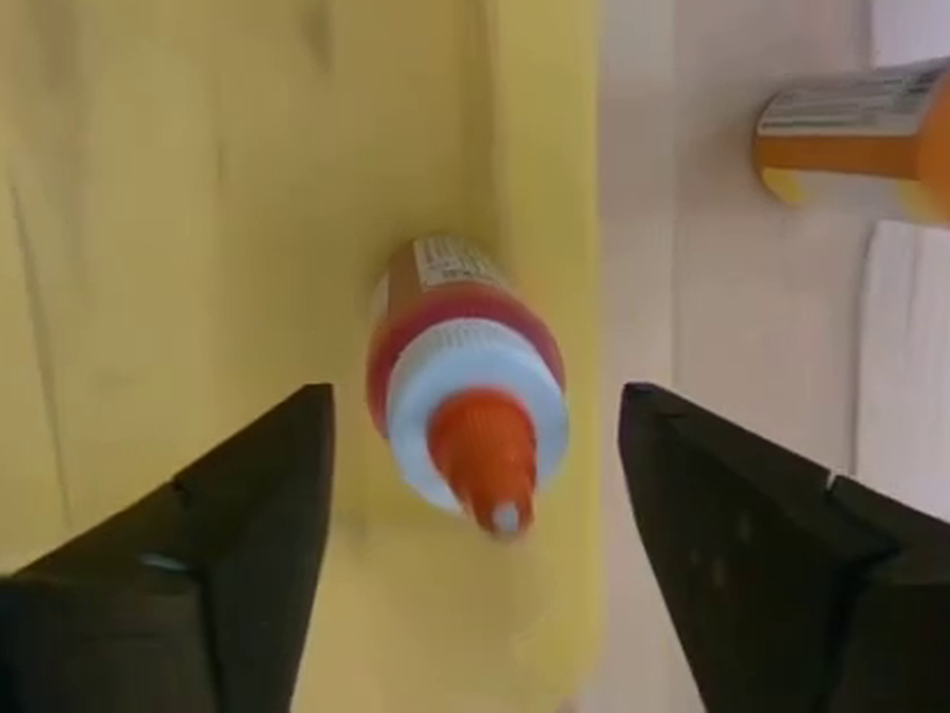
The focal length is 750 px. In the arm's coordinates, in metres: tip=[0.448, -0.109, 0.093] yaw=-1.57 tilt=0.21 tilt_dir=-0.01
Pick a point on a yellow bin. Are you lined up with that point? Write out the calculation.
Yellow bin: at (94, 115)
Going straight down, the gripper lands at: (492, 424)
Offset right in the image ≈ -0.096 m
Offset up in the image ≈ 0.052 m
Image right, in the arm's axes = (cos(yaw), sin(yaw)) = (cos(-1.57), sin(-1.57)) = (0.001, -1.000)
Image up, in the arm's axes = (-sin(yaw), cos(yaw)) = (1.000, 0.001)
Move = offset right × image right + offset up × image up = -0.096 × (0.001, -1.000) + 0.052 × (1.000, 0.001) = (0.052, 0.096) m
New position = tip + move = (0.448, -0.109) + (0.052, 0.096) = (0.500, -0.013) m
Length of the move = √(0.052² + 0.096²) = 0.109 m
Lined up (within 0.02 m)? 0.109 ≥ 0.02, so no
